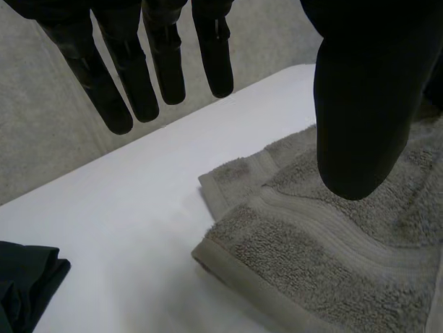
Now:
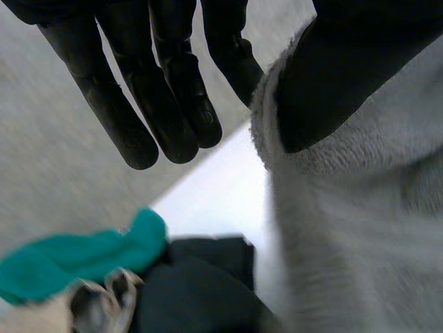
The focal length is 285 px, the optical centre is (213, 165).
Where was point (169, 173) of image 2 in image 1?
[38, 170]
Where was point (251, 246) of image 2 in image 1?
[65, 263]
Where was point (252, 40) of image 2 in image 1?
hidden
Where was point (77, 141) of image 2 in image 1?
out of view
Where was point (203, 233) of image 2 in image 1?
[34, 242]
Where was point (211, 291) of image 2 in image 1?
out of view
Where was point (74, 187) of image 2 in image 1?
out of view
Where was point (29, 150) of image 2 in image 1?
out of view
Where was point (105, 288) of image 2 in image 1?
out of view
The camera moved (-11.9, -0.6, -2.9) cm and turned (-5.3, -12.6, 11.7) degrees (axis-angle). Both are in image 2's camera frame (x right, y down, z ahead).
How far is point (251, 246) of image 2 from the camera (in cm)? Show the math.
Same point in image 1: (65, 263)
Lens distortion: small
With the camera's turn undone = (65, 263) rotated by (5.3, 12.6, -11.7) degrees = (158, 247)
Shift in x = 158 − 251 = -93 px
Pixels from centre = 158 − 213 = -55 px
Depth = (focal length × move right − pixels from centre × move ahead) / shift = (285 × (-11.9) − (-55) × (-2.9)) / (-93) = (-3391.5 − 159.5) / (-93) = -3551 / (-93) = 38.2 cm
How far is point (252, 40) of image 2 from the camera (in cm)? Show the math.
Same point in image 1: hidden, so can't triangulate
Depth ≈ 69.9 cm
